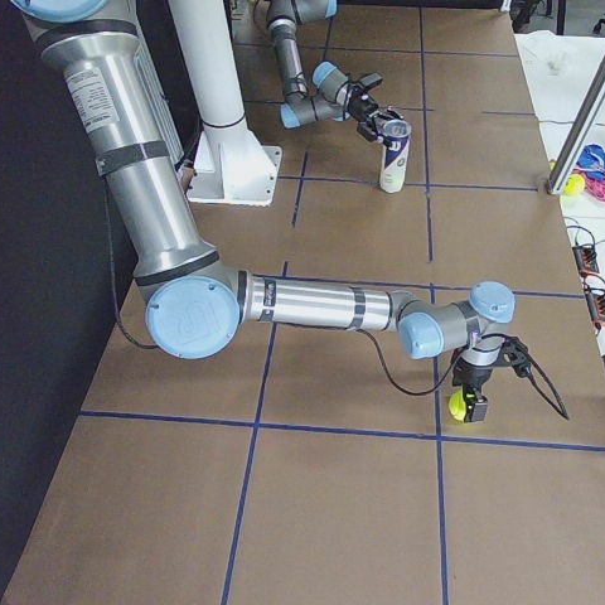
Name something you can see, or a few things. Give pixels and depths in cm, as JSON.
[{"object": "orange black circuit board", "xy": [585, 255], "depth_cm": 138.0}, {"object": "spare tennis ball on desk", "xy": [574, 184], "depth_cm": 154.4}]
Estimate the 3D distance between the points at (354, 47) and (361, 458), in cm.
168.9
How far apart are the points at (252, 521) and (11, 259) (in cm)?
69.1
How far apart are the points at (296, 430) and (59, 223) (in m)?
0.697
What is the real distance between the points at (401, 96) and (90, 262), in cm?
122.8
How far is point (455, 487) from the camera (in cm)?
95.0
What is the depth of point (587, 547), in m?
0.888
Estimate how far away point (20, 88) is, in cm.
87.3
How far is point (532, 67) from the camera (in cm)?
206.4
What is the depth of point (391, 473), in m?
0.963
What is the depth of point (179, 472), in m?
0.966
